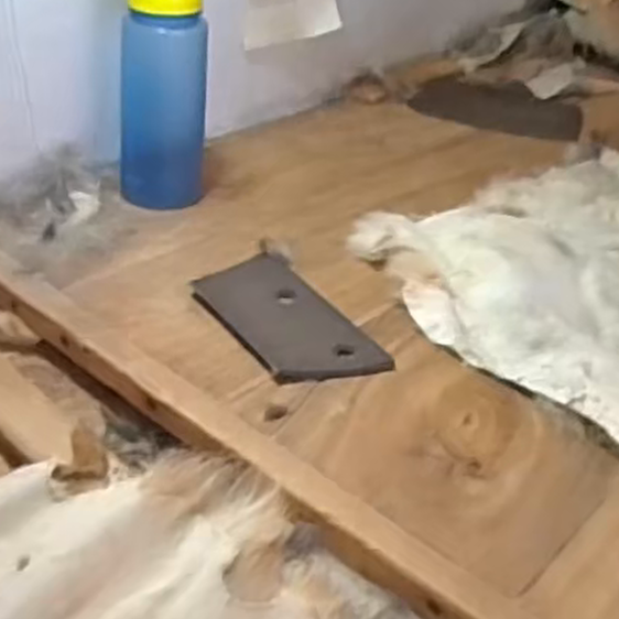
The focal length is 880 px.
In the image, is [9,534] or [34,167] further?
[34,167]

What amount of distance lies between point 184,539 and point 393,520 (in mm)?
124

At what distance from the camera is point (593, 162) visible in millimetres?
956

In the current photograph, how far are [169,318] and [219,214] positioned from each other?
0.18 m

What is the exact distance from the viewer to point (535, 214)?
855 millimetres

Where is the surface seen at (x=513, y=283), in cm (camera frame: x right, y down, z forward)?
(16.1, -2.1, 70.9)

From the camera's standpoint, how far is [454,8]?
1.19 metres

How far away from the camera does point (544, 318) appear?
684 millimetres

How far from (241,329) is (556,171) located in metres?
0.43

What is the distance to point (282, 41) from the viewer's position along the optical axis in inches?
37.87

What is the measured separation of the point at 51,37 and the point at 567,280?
1.581ft

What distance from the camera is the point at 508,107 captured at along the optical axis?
109.6 cm

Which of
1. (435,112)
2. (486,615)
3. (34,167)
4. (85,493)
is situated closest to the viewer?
(486,615)

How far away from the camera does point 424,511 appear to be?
20.86 inches

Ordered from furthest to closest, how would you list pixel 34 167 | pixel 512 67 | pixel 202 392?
1. pixel 512 67
2. pixel 34 167
3. pixel 202 392

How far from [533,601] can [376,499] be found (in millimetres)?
105

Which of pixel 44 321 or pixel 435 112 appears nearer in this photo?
pixel 44 321

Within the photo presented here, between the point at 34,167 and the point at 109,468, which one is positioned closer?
the point at 109,468

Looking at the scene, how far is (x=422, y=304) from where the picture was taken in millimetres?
702

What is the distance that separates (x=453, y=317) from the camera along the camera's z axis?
0.69 metres

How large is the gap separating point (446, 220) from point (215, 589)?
43.6 cm

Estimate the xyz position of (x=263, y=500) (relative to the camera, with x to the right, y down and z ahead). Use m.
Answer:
(-0.028, 0.115, 0.528)

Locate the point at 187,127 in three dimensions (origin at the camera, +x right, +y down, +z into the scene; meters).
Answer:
(-0.110, -0.165, 0.788)
